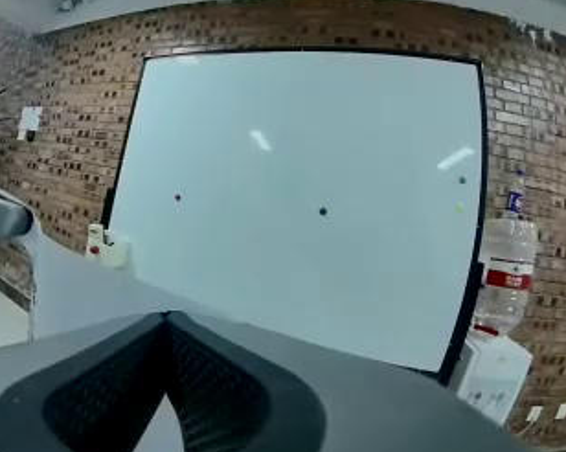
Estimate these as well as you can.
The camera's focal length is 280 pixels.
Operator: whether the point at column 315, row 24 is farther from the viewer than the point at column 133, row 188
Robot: yes
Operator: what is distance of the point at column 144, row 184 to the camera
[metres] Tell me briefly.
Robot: The camera is 0.878 metres from the point at column 144, row 184.
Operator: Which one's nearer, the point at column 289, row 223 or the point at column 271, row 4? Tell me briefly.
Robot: The point at column 289, row 223 is the nearer one.
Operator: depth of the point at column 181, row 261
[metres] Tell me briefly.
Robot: The camera is 0.861 metres from the point at column 181, row 261.
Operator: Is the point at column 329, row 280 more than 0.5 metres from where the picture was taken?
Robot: yes
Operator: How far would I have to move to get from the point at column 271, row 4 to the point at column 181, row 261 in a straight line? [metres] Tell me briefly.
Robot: The distance is about 1.529 metres.
